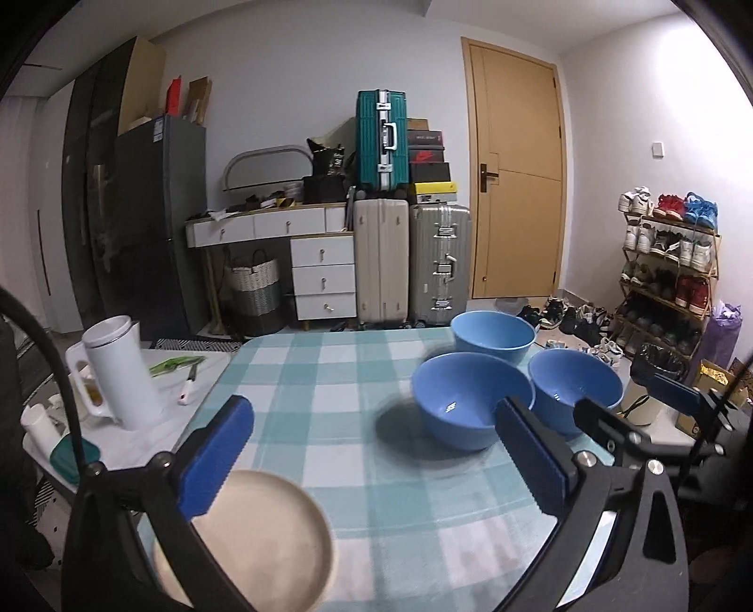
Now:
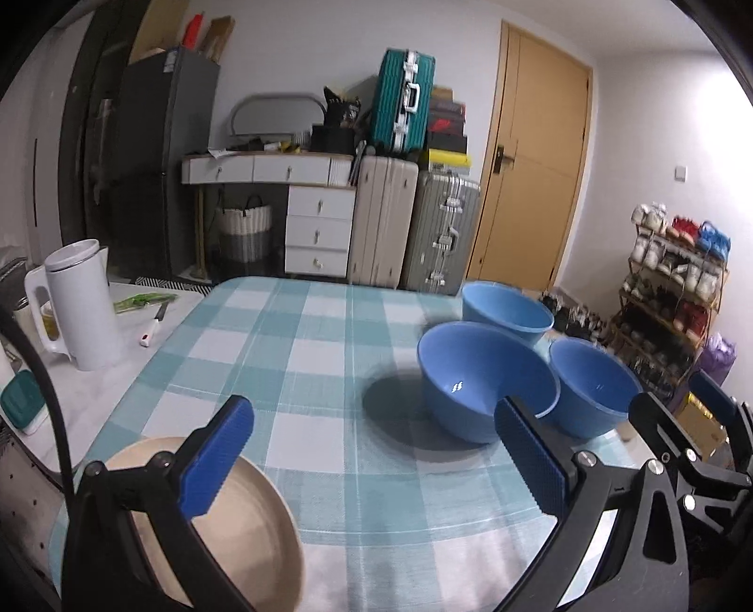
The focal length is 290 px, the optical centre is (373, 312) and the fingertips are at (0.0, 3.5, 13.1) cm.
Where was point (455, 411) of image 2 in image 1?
[447, 429]
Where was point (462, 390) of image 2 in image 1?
[456, 409]
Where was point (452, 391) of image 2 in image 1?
[445, 412]
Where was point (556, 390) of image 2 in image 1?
[531, 401]
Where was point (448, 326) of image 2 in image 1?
[438, 359]
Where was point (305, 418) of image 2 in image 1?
[330, 447]
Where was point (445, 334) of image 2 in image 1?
[435, 365]
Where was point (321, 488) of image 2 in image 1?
[347, 498]
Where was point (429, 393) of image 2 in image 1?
[424, 418]
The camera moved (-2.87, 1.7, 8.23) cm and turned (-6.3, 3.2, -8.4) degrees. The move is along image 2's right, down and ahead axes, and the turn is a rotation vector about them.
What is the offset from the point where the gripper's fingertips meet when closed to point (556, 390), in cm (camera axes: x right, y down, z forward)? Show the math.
In image 1: (531, 401)
Lens distortion: too large to triangulate
Depth ≈ 26.2 cm
Right of the camera ≈ 19.9 cm
Down from the camera ≈ 8.5 cm
Offset = (right, down, depth) - fingertips = (19.9, 8.5, 26.2) - (0.0, 3.5, 13.1) = (19.9, 5.0, 13.1) cm
Between the fingers? no
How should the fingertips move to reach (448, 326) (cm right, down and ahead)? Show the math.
In image 1: (438, 359)
Lens distortion: small
Without the rotation = (438, 359) rotated by (6.3, -3.2, 8.4) degrees = (415, 334)
Disparity in x = 415 - 448 = -33 px
Pixels from centre = 415 - 373 = 42 px
Depth = (focal length · move right - pixels from centre · move ahead) / disparity = (290 · (-2.87) - 42 · 8.23) / (-33) = (-832.3 - 345.66) / (-33) = -1177.96 / (-33) = 35.7 cm
Right of the camera ≈ 9.4 cm
Down from the camera ≈ 1.8 cm
Offset = (right, down, depth) - fingertips = (9.4, 1.8, 35.7) - (0.0, 3.5, 13.1) = (9.4, -1.7, 22.6) cm
Between the fingers? no
